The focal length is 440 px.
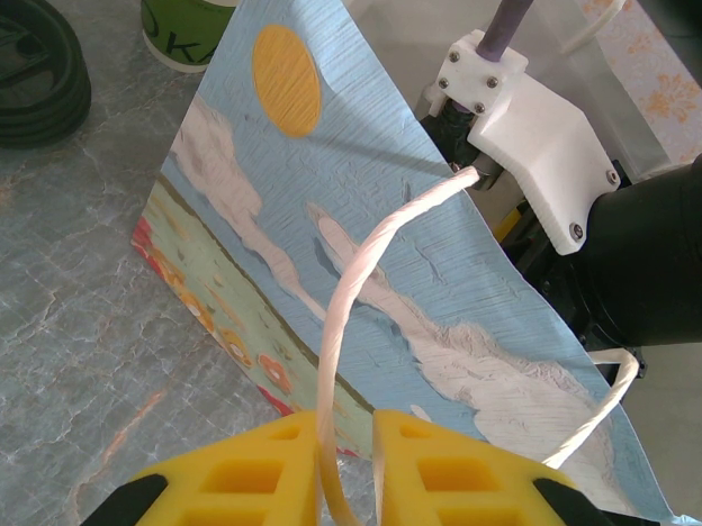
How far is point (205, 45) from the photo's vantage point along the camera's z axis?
33.8 centimetres

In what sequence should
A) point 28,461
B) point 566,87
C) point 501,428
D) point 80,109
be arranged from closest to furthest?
point 501,428 < point 566,87 < point 28,461 < point 80,109

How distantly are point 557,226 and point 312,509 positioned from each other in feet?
0.39

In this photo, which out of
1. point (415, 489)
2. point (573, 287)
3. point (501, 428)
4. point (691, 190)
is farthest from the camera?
point (501, 428)

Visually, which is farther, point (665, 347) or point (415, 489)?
point (665, 347)

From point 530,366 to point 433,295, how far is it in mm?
39

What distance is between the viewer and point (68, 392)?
0.906 ft

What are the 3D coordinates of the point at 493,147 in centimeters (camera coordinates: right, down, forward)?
(4.7, -3.8, 14.8)

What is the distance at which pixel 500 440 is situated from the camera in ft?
0.58

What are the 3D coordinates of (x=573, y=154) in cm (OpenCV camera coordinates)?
(7.9, -3.8, 15.7)

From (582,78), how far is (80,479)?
35.7 cm

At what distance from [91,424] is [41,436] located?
2.7 centimetres

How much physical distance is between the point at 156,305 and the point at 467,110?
25.8 cm

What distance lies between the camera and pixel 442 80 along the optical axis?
154 millimetres

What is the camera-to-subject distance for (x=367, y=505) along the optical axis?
36.6 cm

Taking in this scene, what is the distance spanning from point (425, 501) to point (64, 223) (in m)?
0.32

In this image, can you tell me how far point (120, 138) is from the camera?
1.086 ft

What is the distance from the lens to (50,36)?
0.27 meters

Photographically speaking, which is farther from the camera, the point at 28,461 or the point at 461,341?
the point at 28,461

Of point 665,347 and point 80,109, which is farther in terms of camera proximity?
point 80,109

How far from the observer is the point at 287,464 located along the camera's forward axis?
2.66 inches

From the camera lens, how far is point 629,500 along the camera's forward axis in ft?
0.51

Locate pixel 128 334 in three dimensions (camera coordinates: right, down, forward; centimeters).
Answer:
(-15.4, 5.0, 30.3)
